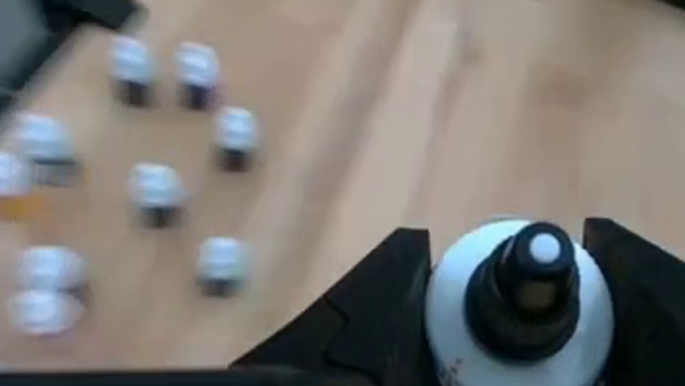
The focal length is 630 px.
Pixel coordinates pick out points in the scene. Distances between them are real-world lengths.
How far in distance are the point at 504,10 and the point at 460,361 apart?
0.433 meters

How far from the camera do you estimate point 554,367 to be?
83 mm

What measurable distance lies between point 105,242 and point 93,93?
9.3cm

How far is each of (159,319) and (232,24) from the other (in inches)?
7.67

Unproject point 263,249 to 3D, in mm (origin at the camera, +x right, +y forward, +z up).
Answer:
(-40, 354, -30)

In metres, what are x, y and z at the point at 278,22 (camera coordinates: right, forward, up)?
(-0.042, 0.428, 0.115)

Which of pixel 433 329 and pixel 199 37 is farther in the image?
pixel 199 37

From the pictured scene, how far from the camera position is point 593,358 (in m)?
0.083

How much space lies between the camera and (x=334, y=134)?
395 mm

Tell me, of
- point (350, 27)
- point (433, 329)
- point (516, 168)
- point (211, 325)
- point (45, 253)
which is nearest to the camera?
point (433, 329)

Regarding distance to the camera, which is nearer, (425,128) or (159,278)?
(159,278)

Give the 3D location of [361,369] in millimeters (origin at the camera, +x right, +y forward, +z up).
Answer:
(2, 63, -17)

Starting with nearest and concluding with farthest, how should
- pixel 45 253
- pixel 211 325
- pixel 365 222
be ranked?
pixel 45 253 → pixel 211 325 → pixel 365 222

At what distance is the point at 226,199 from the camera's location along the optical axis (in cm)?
36.4

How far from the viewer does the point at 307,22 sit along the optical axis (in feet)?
1.419

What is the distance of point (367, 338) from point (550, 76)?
0.418 m

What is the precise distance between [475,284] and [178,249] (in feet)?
0.931

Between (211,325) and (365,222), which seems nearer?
(211,325)

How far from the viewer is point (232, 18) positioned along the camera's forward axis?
424 millimetres

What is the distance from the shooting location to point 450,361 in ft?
0.275

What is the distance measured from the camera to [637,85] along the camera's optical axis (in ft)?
1.494

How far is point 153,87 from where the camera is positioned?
1.282 feet

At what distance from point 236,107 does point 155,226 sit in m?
0.087
